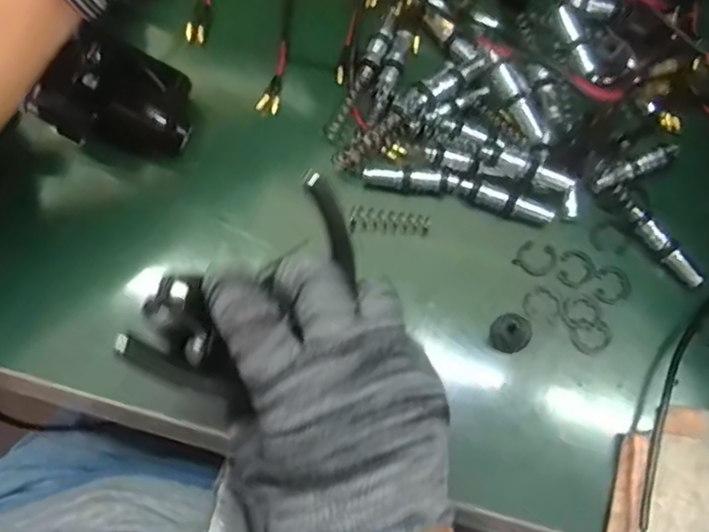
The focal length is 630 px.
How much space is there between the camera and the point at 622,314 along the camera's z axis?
0.322 metres

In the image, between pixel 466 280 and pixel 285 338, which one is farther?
pixel 466 280

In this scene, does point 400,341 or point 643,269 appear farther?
point 643,269

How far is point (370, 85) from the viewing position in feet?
1.126

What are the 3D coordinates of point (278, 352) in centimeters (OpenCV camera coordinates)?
(-2.8, 3.1, 22.8)

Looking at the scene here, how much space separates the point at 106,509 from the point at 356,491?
0.177m

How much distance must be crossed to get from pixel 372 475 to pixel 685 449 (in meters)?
0.156

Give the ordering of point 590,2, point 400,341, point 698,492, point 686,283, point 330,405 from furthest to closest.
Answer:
1. point 590,2
2. point 686,283
3. point 698,492
4. point 400,341
5. point 330,405

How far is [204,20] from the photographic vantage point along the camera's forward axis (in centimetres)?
36.3

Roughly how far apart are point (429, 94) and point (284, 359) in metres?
0.174

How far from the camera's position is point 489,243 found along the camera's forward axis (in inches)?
13.15

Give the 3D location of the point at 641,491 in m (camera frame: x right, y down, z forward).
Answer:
(0.130, 0.102, 0.286)

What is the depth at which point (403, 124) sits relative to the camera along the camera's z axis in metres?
0.333

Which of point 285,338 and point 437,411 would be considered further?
point 437,411

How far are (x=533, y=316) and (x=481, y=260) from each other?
3.9cm

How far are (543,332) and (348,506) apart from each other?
0.457ft

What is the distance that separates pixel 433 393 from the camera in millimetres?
257

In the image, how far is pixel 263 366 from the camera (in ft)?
0.743

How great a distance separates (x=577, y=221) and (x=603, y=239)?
1.7 cm

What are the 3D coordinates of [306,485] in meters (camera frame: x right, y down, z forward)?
(-0.018, 0.083, 0.237)

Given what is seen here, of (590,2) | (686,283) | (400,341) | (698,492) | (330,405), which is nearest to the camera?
(330,405)

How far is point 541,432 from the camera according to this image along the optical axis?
0.309 m

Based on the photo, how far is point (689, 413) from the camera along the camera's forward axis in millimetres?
304
